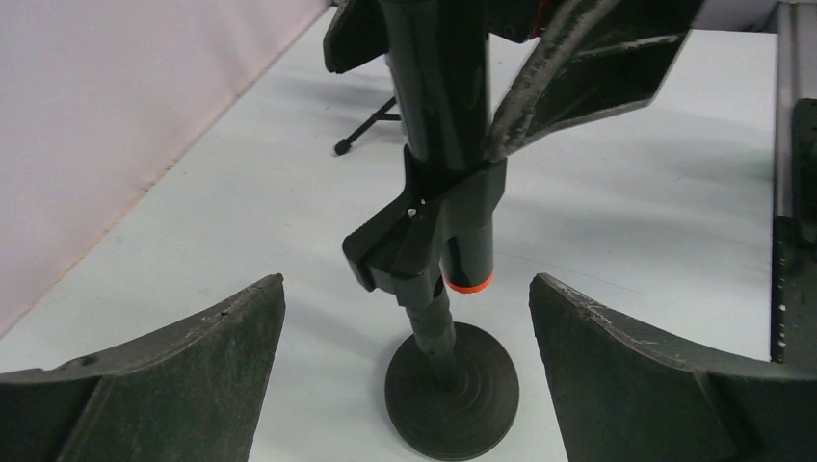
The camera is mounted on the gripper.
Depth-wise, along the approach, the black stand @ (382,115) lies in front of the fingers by 14 inches.
